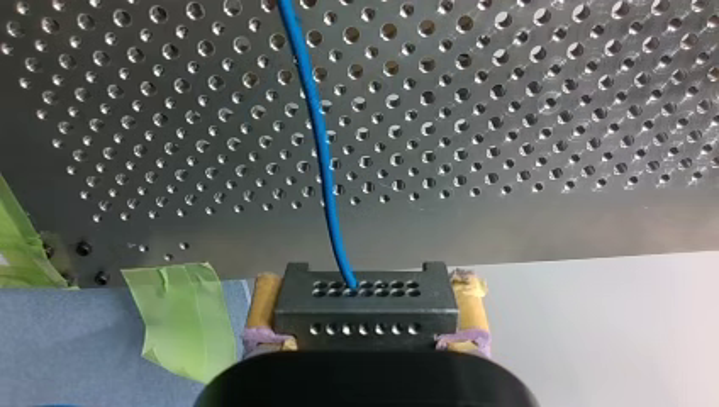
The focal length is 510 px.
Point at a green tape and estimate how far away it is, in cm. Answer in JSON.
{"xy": [190, 343], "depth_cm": 41.0}
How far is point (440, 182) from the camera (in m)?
0.332
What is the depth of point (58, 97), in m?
0.297
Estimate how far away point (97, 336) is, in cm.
44.5
